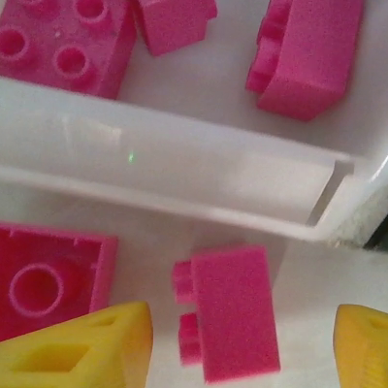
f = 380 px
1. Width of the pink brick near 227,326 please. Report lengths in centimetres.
About 2.5 centimeters.
